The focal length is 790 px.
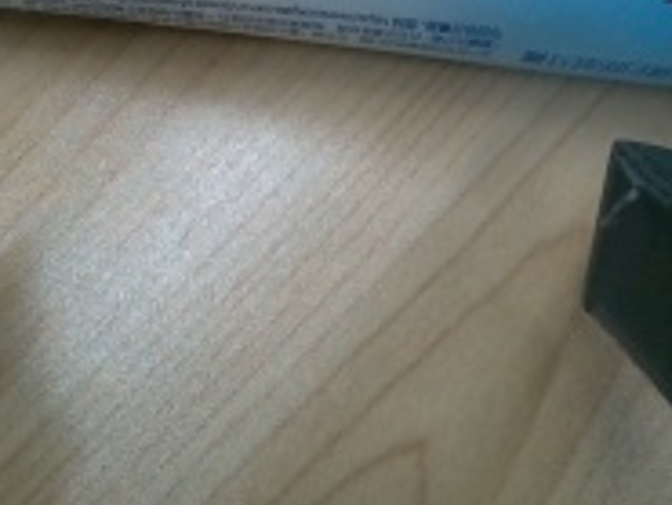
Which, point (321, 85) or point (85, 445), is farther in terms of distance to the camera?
point (321, 85)

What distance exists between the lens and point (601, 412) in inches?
4.49

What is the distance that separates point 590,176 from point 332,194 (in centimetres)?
4.0

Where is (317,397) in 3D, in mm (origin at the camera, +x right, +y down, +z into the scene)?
(-3, 19, 109)

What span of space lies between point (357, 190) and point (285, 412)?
34 mm

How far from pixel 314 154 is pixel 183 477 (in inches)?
1.97

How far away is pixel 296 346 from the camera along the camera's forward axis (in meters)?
0.110

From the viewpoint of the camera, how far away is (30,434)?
0.101m

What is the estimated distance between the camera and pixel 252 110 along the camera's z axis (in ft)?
0.395

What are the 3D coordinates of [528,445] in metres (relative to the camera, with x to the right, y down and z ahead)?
(0.025, 0.025, 0.111)

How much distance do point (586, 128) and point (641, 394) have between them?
40 millimetres

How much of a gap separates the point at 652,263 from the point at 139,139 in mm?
71

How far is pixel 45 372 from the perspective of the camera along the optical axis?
0.104 metres

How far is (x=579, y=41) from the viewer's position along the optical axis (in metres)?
0.111

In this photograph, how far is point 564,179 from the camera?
12.4 cm

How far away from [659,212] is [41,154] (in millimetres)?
83

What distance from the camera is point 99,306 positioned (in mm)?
108

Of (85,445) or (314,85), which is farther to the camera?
(314,85)

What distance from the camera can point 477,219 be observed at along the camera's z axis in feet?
0.395

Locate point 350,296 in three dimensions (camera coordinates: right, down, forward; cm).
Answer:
(0.2, 0.6, 11.4)
